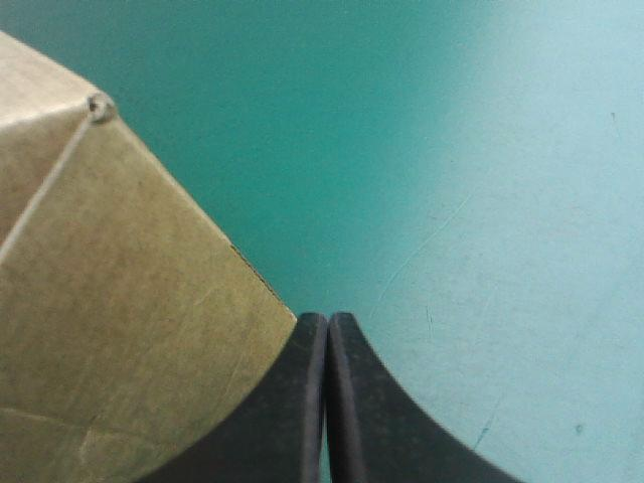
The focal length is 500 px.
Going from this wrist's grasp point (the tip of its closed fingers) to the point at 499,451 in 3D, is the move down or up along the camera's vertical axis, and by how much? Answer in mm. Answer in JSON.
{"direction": "down", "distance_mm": 65}

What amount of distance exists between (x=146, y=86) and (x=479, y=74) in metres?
0.236

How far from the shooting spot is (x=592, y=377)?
0.709 ft

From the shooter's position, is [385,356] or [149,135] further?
[149,135]

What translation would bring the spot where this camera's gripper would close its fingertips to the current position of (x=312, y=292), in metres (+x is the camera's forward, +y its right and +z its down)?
(0.139, -0.006, 0.007)

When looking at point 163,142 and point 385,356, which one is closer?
point 385,356

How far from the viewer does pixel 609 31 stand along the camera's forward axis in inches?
12.21

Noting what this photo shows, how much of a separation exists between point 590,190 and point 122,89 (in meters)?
0.320

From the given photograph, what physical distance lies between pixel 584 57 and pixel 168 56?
0.288 m

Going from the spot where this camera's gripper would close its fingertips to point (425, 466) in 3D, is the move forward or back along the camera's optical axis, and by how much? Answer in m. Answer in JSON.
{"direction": "back", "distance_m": 0.060}

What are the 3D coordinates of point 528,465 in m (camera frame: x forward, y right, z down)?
(0.204, 0.085, 0.101)

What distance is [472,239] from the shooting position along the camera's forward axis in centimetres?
25.9

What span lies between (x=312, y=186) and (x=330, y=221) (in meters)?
0.028

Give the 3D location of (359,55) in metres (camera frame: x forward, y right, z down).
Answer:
(0.344, 0.027, -0.112)

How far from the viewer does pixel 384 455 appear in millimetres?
65

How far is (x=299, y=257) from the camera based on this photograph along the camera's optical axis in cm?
27.4

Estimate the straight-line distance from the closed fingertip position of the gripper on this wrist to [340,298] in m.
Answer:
0.136

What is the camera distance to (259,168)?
311 mm

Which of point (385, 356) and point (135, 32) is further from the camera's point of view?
point (135, 32)

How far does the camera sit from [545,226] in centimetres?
25.5

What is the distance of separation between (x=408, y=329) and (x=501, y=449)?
6.3 cm

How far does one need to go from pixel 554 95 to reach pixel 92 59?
33.9 cm

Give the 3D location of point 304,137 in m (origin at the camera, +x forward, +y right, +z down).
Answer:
(0.317, -0.011, -0.052)

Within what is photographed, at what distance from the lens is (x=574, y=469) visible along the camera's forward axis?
0.201 metres

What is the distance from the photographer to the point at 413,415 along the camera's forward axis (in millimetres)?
77
